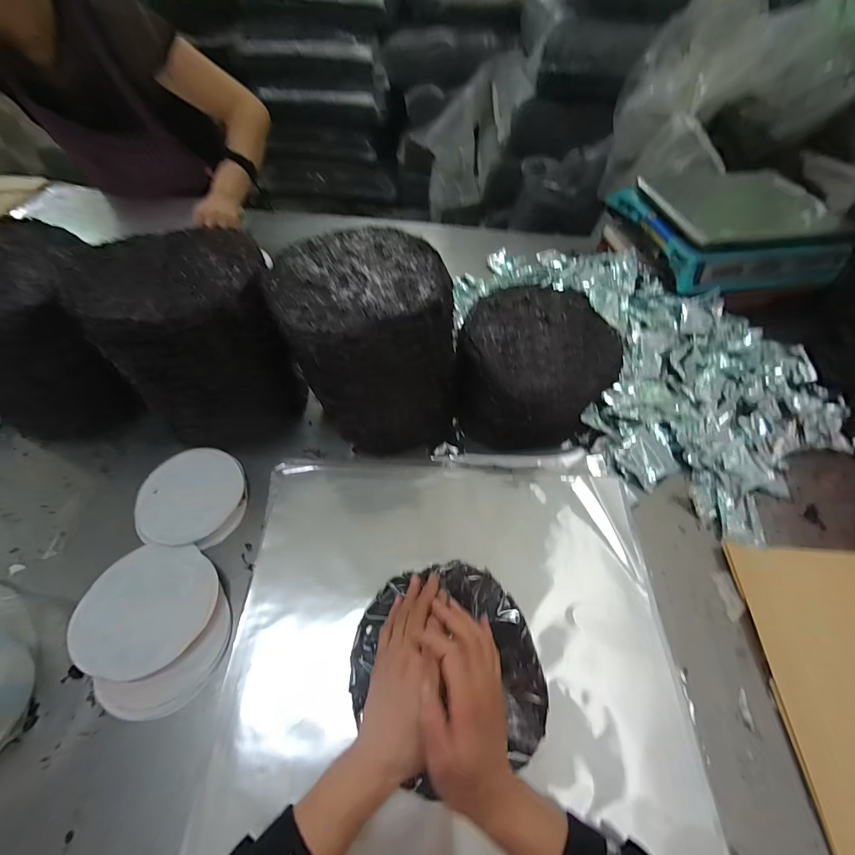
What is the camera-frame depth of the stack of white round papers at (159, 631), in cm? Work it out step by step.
Edge pixels: (147, 543), (146, 720)
Physical size across the view ≈ 19.5 cm
Size in pixels = sqrt((147 - 146)^2 + (720 - 543)^2) = 177 px
Focal length ≈ 390 px
Distance = focal length * physical size / size in pixels = 390 * 19.5 / 177 = 43.0 cm
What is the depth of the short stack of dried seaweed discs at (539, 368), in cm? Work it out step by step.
Edge pixels: (456, 366), (622, 366)
Physical size across the view ≈ 24.8 cm
Size in pixels = 622 - 456 = 166 px
Distance = focal length * physical size / size in pixels = 390 * 24.8 / 166 = 58.3 cm
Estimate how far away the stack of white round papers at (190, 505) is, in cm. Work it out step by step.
Edge pixels: (135, 501), (246, 501)
Physical size across the view ≈ 14.4 cm
Size in pixels = 246 - 135 = 111 px
Distance = focal length * physical size / size in pixels = 390 * 14.4 / 111 = 50.6 cm
